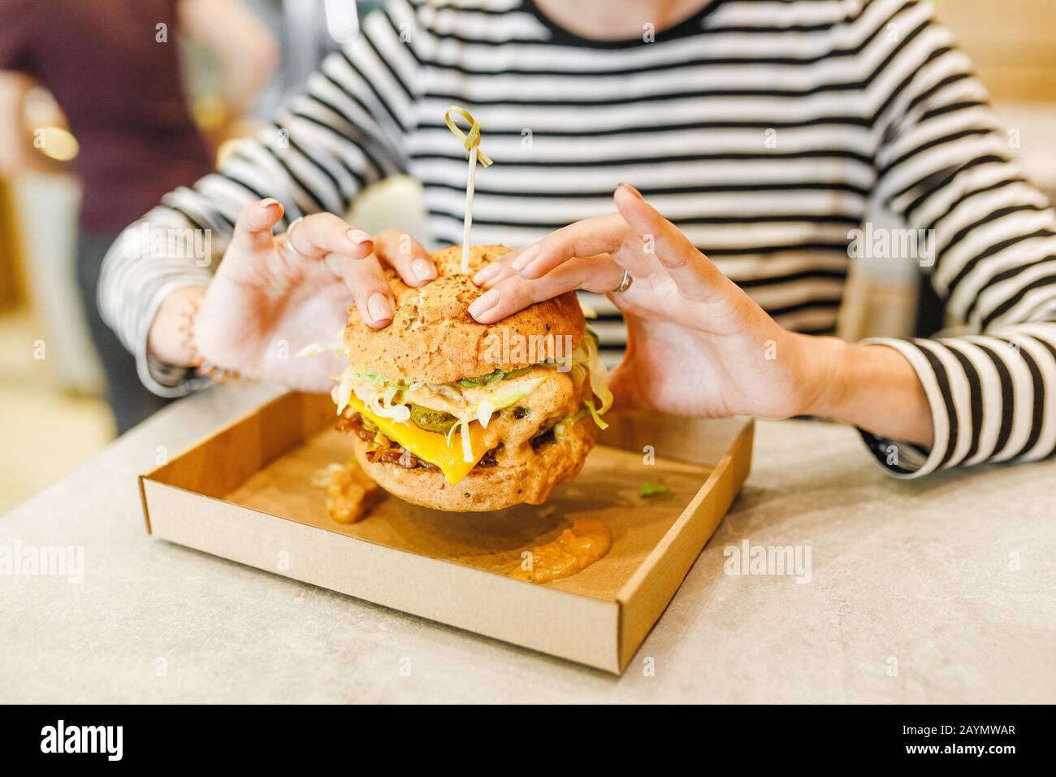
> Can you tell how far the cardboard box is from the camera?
Around 0.576 metres.
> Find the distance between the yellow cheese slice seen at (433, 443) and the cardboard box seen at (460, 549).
0.057 metres or so.
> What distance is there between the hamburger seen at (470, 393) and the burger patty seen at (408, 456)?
It's about 0.043 metres.
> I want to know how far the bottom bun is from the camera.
Roughly 0.546 metres from the viewpoint.
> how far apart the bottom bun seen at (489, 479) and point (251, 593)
Around 0.123 metres.
